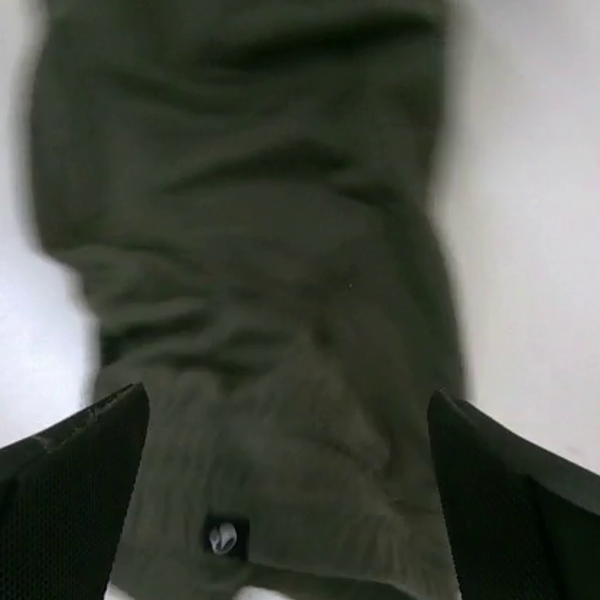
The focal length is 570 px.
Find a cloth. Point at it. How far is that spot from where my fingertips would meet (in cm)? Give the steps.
Where the fingertips would meet: at (286, 399), depth ≈ 14.9 cm
Cloth: at (232, 136), depth ≈ 29.5 cm
Ahead = object depth - fingertip depth = 29.5 - 14.9 = 14.6 cm
Right of the fingertips ≈ -3.4 cm
Down from the fingertips ≈ -11.8 cm
Straight-line distance = √(ahead² + right² + down²) = √(14.6² + (-3.4)² + (-11.8)²) = 19.1 cm
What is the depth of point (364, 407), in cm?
27.4
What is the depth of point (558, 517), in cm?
7.3
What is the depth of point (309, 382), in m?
0.264
